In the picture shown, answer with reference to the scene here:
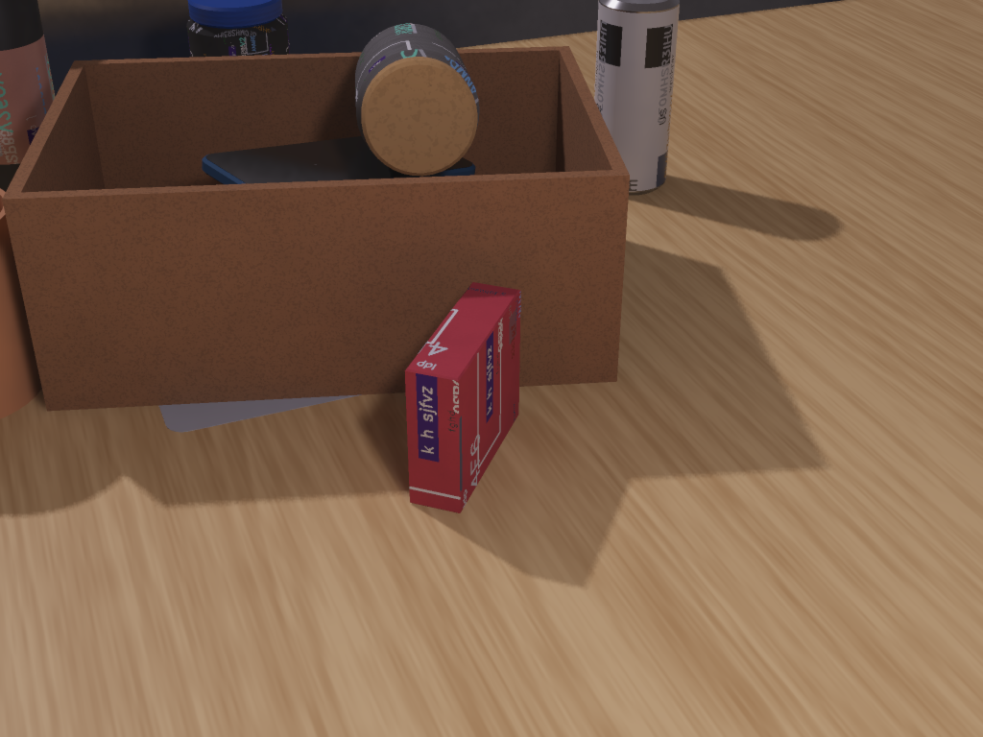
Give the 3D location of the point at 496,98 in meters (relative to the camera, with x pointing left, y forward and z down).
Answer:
(-0.003, 0.819, -0.169)

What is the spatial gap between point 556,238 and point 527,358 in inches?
2.79

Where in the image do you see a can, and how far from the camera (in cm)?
(637, 83), 86.7 cm

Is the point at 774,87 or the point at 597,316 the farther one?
the point at 774,87

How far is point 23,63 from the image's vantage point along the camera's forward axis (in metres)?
0.831

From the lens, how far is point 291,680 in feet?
1.704

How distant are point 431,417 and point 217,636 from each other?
0.432ft

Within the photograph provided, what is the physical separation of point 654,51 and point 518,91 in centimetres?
10.3

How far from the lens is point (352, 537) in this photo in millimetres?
595

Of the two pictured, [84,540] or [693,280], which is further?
[693,280]

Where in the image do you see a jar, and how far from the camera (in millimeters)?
(415, 100), 676 millimeters

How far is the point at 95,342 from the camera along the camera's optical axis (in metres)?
0.663

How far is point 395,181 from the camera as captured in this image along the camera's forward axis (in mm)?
637

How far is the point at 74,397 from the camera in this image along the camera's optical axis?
2.228 feet

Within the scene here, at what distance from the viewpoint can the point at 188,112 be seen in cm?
80.4

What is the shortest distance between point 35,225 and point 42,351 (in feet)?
0.232

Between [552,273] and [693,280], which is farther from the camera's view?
[693,280]

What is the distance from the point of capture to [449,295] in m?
0.669

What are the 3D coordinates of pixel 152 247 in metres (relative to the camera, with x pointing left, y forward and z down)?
(0.165, 0.639, -0.059)
